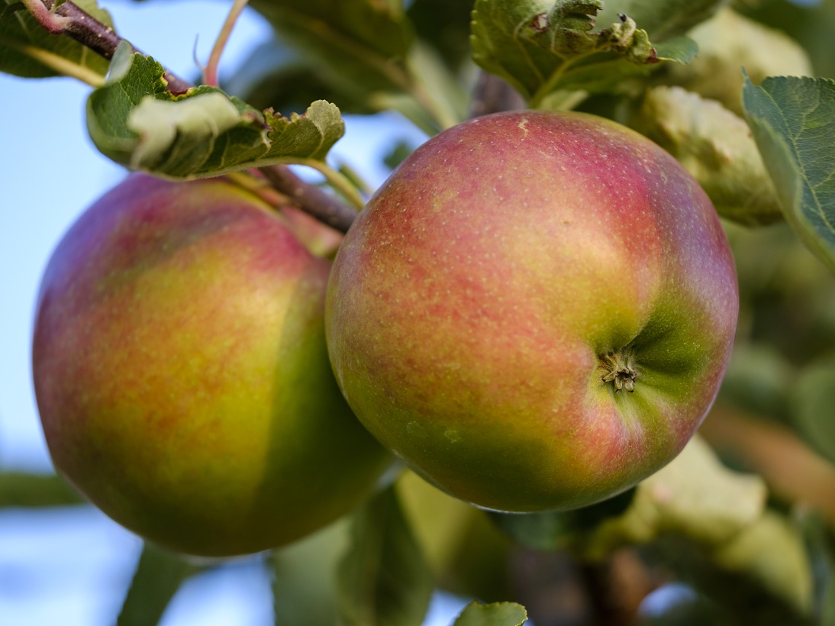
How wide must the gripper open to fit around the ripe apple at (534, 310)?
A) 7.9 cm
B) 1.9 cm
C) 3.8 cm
A) 7.9 cm
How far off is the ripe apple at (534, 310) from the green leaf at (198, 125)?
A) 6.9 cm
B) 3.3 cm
A) 6.9 cm
